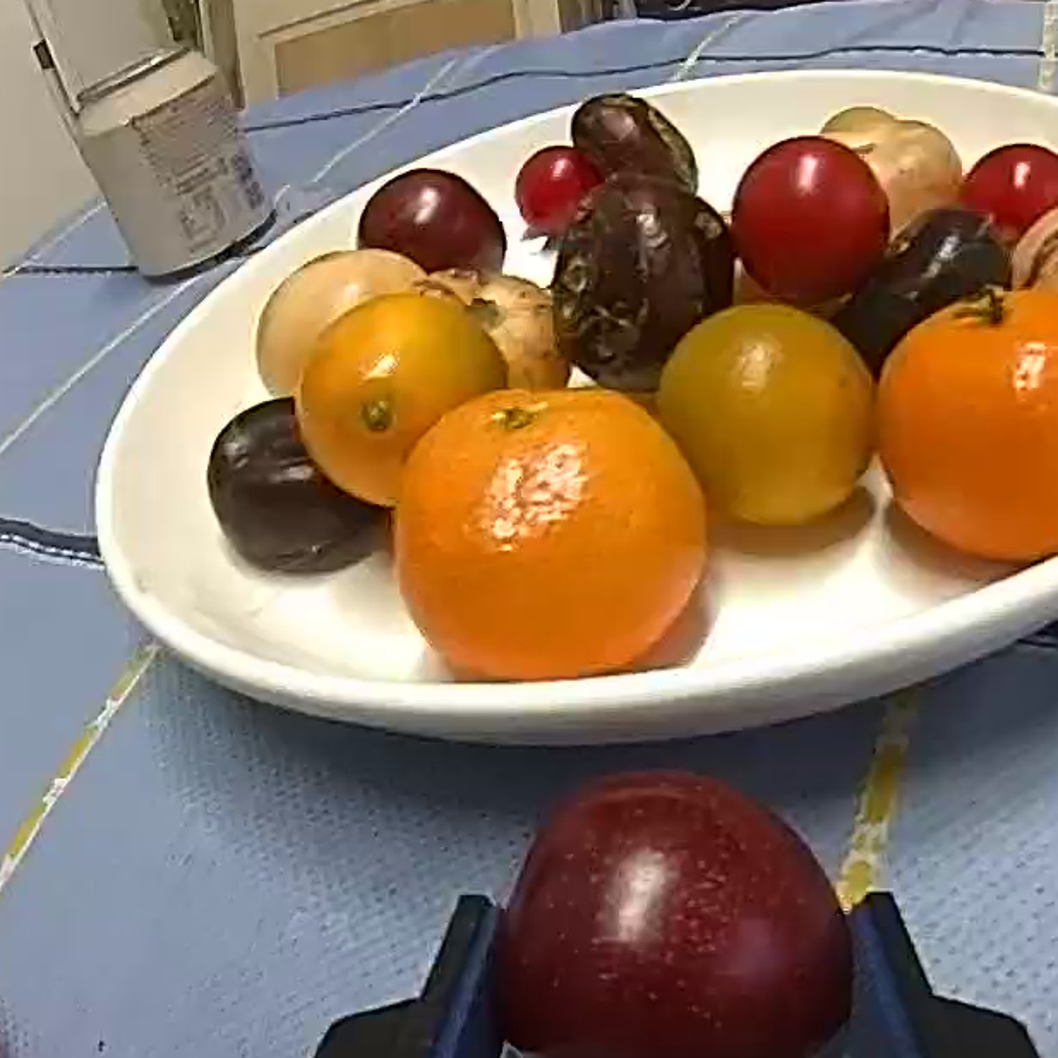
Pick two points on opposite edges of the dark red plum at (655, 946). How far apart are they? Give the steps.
Physical size ≈ 3.9 cm
Opposite edges: (496, 946), (851, 946)
Size in the image = 851 − 496 = 355 px
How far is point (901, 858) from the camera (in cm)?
14.6
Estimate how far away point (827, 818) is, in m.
0.15
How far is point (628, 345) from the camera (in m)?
0.18
